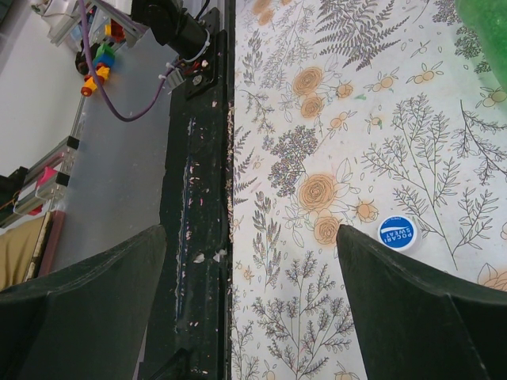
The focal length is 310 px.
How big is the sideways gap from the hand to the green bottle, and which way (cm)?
16 cm right
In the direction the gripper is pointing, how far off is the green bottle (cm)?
Approximately 15 cm
